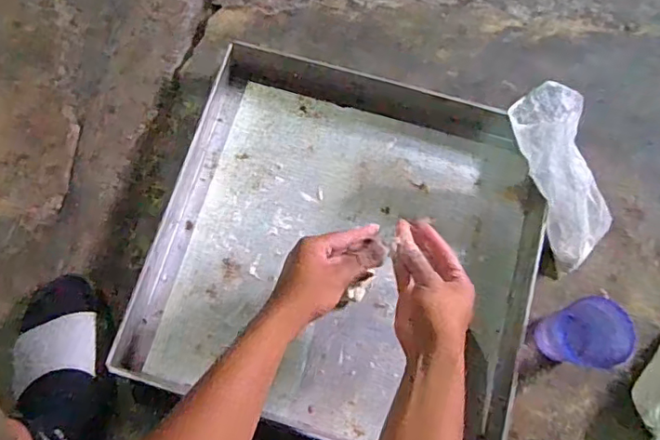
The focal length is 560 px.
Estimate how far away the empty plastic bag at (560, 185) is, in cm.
67.2
